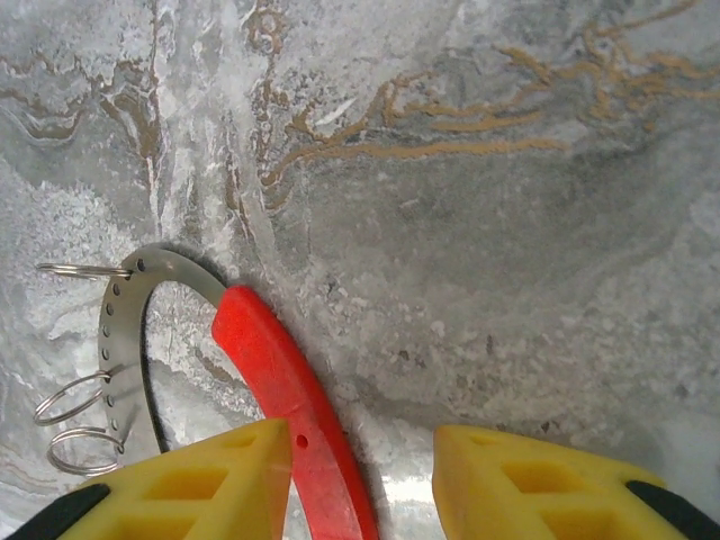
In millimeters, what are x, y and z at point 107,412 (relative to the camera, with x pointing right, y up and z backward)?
(-88, -49, -151)

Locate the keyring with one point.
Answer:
(84, 271)

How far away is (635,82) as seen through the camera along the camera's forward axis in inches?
2.70

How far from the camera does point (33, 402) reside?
0.583 feet

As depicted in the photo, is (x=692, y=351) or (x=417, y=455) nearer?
(x=692, y=351)

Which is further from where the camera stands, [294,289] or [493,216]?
[294,289]

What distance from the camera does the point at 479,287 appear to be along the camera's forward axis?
8.4 cm

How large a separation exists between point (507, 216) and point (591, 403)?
3.6 cm

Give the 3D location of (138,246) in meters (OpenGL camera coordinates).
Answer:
(-0.068, 0.007, -0.133)

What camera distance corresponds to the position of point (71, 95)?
0.140 meters

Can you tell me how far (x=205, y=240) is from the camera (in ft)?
0.390

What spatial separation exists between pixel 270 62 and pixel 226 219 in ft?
0.131

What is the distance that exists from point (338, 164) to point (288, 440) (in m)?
0.060

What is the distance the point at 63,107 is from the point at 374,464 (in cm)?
14.7

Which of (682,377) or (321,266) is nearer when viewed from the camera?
(682,377)

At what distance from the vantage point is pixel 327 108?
0.096m

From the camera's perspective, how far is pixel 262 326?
0.106 meters

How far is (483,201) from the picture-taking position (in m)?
0.082
